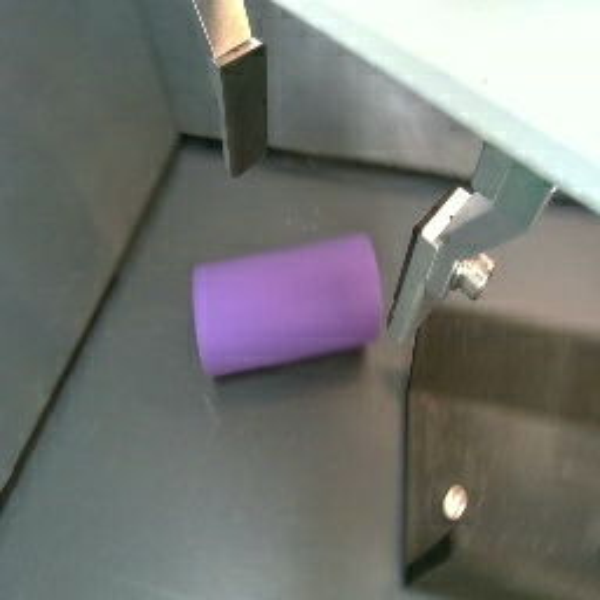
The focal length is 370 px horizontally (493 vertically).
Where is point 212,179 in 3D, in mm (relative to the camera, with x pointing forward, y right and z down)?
(307, -68, -78)

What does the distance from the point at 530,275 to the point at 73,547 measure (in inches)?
12.18

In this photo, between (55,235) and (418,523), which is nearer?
(418,523)

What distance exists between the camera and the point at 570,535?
0.584ft

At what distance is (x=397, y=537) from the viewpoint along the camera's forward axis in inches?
7.28

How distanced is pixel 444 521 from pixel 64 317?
235mm

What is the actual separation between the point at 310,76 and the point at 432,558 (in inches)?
10.61

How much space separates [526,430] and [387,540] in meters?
0.091

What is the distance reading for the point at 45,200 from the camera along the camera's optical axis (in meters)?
0.230

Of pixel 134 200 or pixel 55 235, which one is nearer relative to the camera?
pixel 55 235

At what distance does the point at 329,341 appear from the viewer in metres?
0.204

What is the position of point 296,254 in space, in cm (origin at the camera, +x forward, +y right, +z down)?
(20.8, 0.2, -2.1)

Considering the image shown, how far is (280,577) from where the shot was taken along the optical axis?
0.584 ft

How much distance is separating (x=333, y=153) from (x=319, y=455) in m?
0.188

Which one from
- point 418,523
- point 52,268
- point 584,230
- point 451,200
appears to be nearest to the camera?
point 451,200

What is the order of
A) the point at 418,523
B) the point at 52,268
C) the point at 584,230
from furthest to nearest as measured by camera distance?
the point at 584,230 > the point at 52,268 > the point at 418,523

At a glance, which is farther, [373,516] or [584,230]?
[584,230]

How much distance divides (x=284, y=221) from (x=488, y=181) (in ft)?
0.647

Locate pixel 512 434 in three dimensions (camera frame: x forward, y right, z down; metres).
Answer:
(0.201, 0.121, 0.055)

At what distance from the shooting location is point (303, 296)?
0.197 meters

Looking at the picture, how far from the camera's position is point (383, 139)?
0.297 metres

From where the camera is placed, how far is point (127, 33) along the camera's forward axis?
0.297m

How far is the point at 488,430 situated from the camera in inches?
7.95
